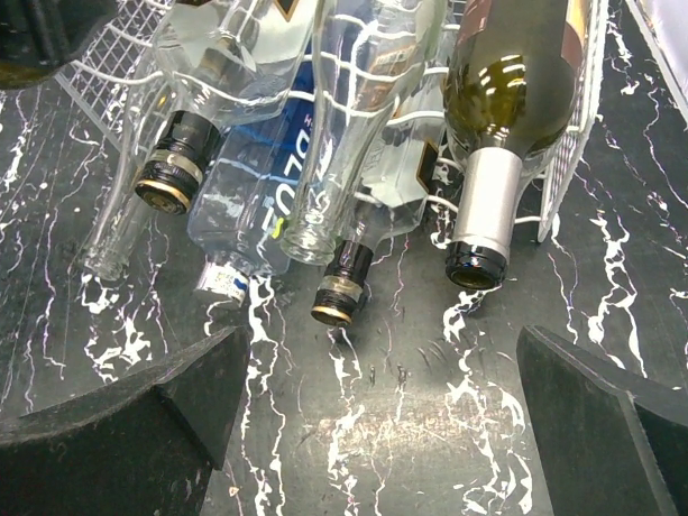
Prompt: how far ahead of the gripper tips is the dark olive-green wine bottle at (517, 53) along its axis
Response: 7 inches

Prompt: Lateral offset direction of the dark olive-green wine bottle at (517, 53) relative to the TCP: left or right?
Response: Right

